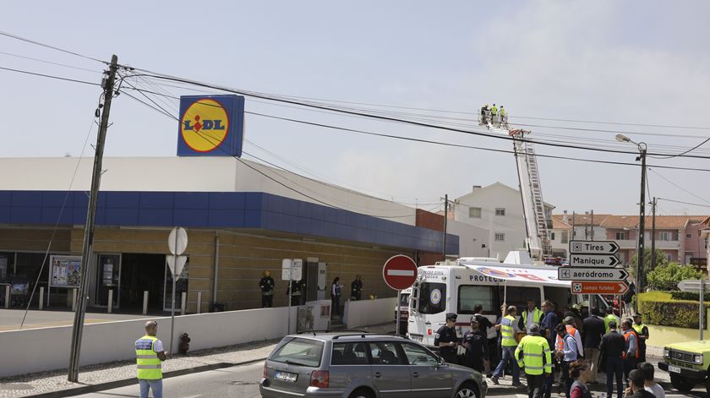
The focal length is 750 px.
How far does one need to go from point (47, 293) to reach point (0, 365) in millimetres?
14141

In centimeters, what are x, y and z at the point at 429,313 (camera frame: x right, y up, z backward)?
(190, -292, -1916)

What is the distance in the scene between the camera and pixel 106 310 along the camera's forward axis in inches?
1029

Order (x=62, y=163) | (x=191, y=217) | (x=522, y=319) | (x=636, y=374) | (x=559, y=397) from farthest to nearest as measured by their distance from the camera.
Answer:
(x=62, y=163) > (x=191, y=217) > (x=522, y=319) > (x=559, y=397) > (x=636, y=374)

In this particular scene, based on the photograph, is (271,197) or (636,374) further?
(271,197)

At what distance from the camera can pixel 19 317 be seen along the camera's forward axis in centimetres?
2280

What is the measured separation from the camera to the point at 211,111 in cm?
2830

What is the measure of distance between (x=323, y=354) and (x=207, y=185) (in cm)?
1760

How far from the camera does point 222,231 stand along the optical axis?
26047mm

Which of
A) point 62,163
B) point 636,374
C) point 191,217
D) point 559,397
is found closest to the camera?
point 636,374

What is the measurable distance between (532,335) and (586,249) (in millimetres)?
3255

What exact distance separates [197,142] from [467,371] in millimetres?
18291

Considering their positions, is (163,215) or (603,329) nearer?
(603,329)

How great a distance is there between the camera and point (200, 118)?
2830cm

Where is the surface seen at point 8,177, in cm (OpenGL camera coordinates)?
(-1358, 83, -2956)

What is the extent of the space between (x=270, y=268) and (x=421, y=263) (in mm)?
20559

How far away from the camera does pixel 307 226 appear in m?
27.8

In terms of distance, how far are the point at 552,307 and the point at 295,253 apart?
1704cm

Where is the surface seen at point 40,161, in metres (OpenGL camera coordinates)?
(-12.17, 1.44, -29.11)

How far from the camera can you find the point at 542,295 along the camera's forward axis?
65.1 feet

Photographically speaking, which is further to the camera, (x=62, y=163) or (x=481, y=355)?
(x=62, y=163)

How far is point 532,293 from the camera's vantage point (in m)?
19.8

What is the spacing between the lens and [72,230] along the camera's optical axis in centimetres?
2734
